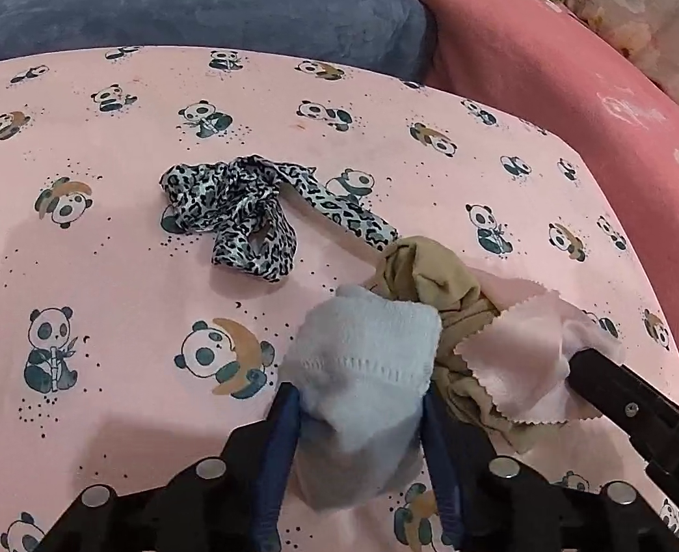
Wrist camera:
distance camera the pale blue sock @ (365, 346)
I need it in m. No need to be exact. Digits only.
0.10
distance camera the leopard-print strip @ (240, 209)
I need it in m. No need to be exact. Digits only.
0.16
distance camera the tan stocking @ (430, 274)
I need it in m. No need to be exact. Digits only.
0.13
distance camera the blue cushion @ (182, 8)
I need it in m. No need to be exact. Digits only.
0.33
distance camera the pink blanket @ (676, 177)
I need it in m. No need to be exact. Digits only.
0.31
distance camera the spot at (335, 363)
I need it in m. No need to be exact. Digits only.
0.10
